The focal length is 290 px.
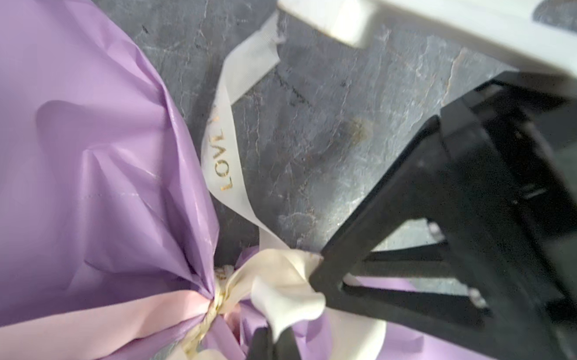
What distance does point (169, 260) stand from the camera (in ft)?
0.447

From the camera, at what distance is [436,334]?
4.01 inches

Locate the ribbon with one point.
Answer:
(289, 299)

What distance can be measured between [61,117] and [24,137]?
0.044 feet

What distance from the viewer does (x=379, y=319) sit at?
0.378ft

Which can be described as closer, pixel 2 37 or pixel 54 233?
pixel 2 37

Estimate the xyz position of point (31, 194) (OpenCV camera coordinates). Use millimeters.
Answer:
(-101, 5, 109)

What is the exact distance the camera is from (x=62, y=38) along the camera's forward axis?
0.333 feet

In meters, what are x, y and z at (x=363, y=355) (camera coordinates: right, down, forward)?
(0.027, 0.059, 0.109)

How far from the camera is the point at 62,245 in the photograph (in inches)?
5.23

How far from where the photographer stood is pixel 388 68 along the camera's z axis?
237mm

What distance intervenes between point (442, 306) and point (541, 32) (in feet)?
0.258

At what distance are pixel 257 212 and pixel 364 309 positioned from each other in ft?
0.340

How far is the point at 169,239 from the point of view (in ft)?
0.460

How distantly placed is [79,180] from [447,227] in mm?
150

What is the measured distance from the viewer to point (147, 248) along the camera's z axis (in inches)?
5.32

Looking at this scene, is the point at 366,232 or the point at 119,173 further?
the point at 119,173

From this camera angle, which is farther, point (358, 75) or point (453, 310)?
point (358, 75)
